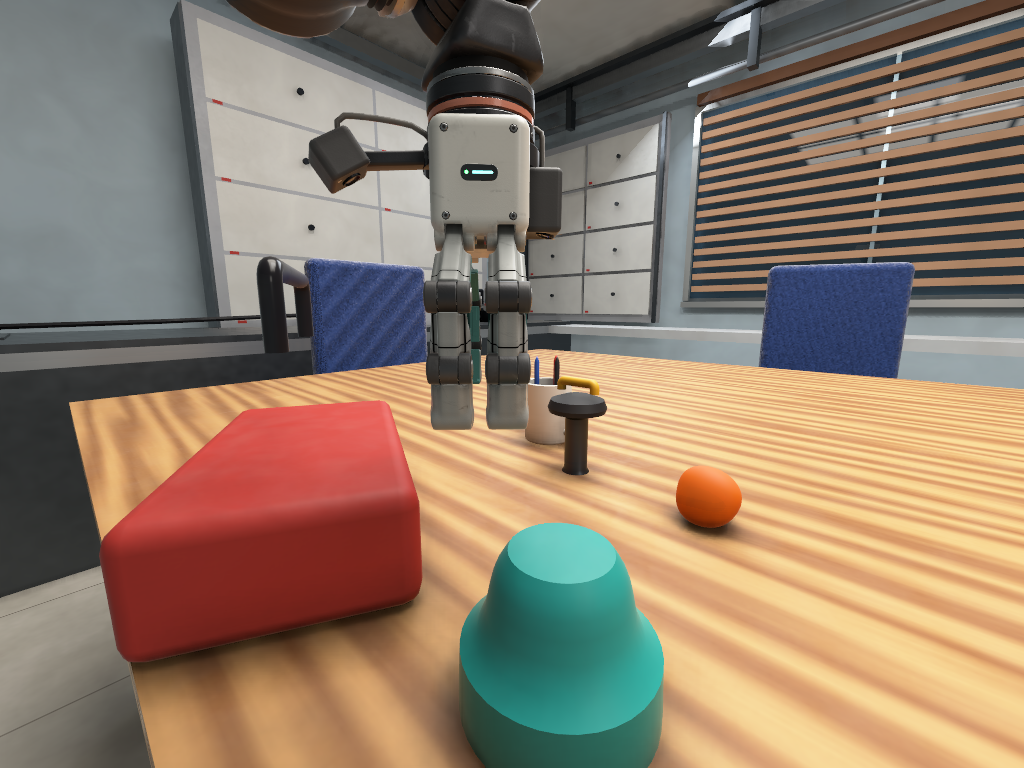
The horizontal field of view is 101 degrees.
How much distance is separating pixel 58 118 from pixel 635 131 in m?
3.953

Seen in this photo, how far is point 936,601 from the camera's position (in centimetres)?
31.0

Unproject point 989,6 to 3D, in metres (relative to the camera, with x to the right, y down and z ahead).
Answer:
(2.758, -2.180, 2.447)

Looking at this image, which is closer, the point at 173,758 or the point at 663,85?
the point at 173,758

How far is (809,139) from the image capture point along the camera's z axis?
309.1 centimetres

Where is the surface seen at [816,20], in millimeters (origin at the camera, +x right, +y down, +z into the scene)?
(2187, -2611, 3044)

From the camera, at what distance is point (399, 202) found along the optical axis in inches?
132.07

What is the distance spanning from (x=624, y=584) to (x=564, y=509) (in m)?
0.246

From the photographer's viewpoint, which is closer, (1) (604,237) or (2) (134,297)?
(2) (134,297)

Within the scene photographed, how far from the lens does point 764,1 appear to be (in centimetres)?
291.4

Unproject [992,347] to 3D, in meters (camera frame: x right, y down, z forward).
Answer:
(2.132, -0.162, 1.880)

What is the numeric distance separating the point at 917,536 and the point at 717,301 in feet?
12.263

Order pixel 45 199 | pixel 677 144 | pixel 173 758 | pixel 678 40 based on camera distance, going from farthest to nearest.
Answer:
pixel 677 144, pixel 678 40, pixel 45 199, pixel 173 758

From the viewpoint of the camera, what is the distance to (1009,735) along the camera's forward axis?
21.3 centimetres

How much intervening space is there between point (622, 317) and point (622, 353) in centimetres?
45.5

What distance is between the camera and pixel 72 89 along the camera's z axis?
2345 millimetres

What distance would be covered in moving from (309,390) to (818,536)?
1.080 m

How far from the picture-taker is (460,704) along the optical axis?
0.220 meters

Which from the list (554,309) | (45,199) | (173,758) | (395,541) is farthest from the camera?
(554,309)

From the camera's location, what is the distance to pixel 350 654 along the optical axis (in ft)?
0.862

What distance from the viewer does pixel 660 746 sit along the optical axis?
0.208 m

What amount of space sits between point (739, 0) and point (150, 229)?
14.126 ft
